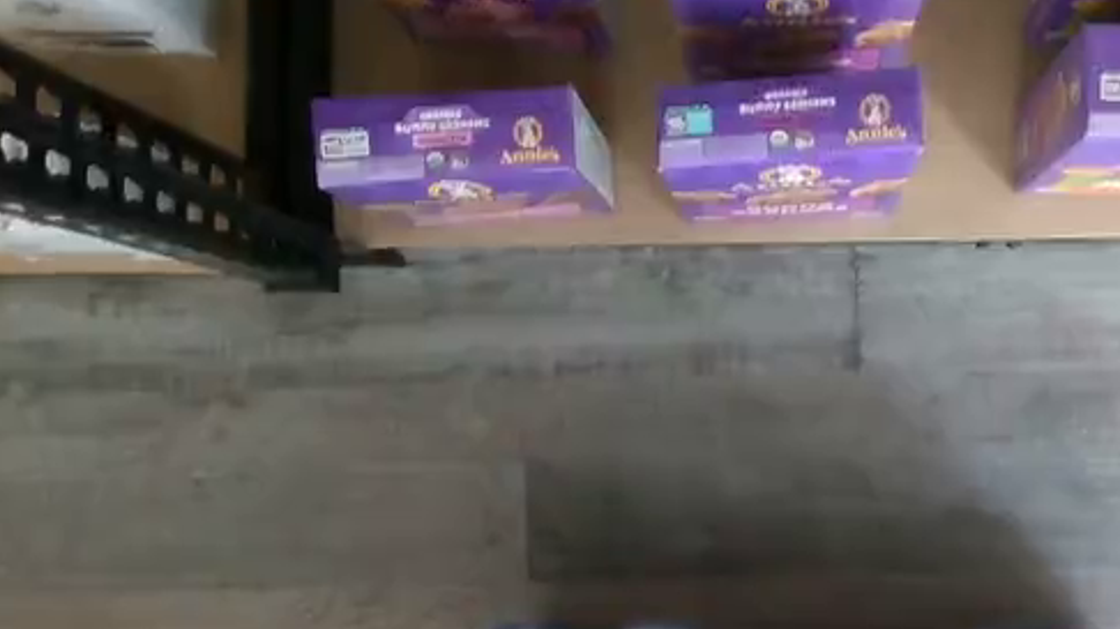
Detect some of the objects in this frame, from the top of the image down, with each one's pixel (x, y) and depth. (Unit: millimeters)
1. purple snack box: [819, 144]; 723 mm
2. purple snack box: [510, 153]; 730 mm

